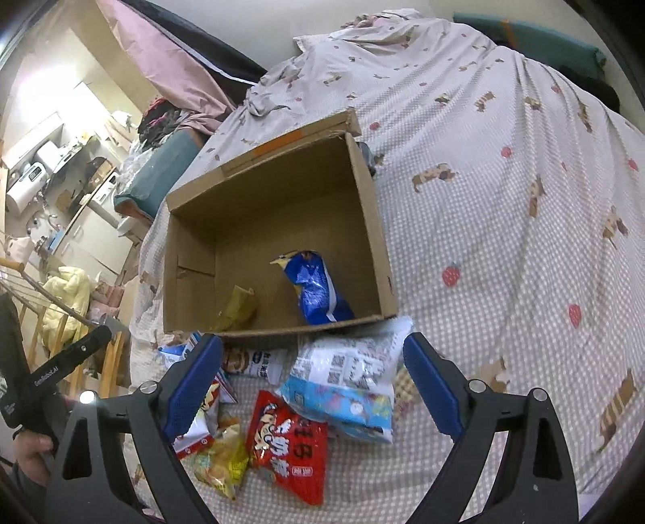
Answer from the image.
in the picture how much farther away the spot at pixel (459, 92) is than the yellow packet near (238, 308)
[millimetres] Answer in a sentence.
The spot at pixel (459, 92) is more remote from the camera than the yellow packet near (238, 308) by 78 millimeters.

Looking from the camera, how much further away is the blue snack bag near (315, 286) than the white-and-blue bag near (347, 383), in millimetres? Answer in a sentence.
The depth of the blue snack bag near (315, 286) exceeds that of the white-and-blue bag near (347, 383) by 77 millimeters.

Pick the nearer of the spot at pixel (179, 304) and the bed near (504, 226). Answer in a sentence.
Measured from the camera, the closer of the spot at pixel (179, 304) and the bed near (504, 226) is the bed near (504, 226).

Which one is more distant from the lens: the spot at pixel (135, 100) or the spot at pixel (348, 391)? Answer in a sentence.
Of the spot at pixel (135, 100) and the spot at pixel (348, 391), the one with the larger depth is the spot at pixel (135, 100).

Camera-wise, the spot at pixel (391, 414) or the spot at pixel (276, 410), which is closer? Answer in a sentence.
Comparing how far the spot at pixel (391, 414) and the spot at pixel (276, 410) are from the camera, the nearer is the spot at pixel (391, 414).

